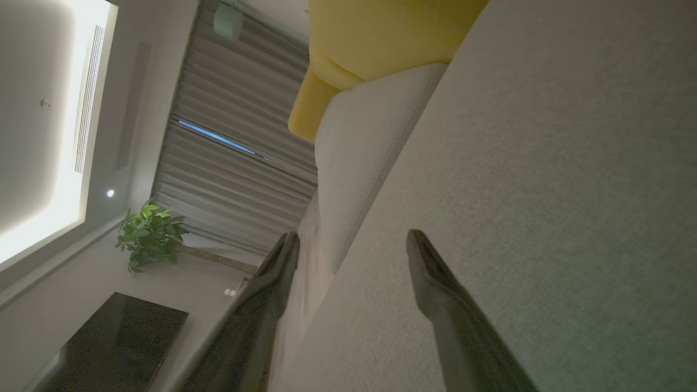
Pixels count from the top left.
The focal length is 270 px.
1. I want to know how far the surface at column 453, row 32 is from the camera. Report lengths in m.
~0.481 m
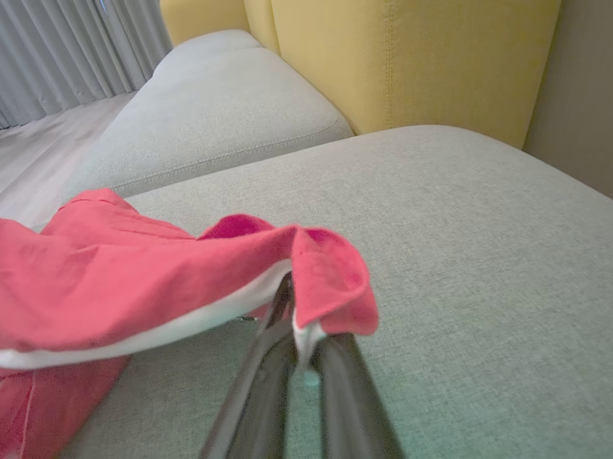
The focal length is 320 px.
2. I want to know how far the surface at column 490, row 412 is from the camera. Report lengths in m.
~0.136 m
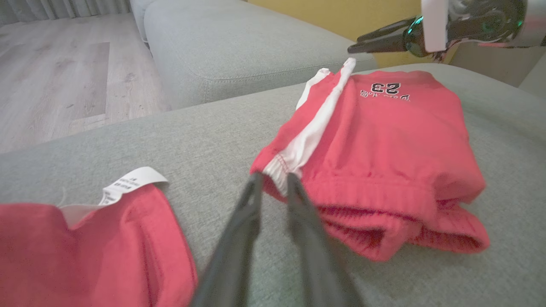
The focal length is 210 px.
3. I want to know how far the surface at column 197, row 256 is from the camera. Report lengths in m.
~0.113 m
